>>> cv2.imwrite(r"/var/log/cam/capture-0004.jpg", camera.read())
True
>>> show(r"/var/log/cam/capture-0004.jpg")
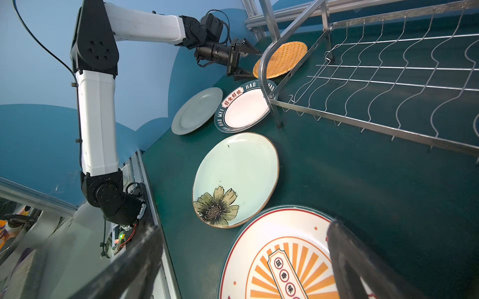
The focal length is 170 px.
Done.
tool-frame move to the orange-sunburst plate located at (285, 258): 6.1 cm to the right / 15.2 cm down / 7.6 cm forward
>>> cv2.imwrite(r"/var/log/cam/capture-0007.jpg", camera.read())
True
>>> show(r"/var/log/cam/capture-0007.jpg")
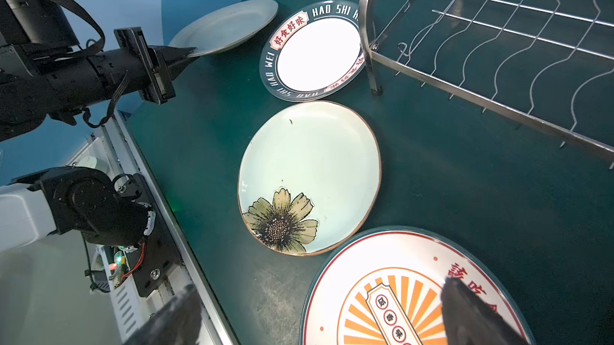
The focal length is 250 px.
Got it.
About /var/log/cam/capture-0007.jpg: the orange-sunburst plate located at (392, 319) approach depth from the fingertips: 9.5 cm
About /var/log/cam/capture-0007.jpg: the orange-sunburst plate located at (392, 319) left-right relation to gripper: right
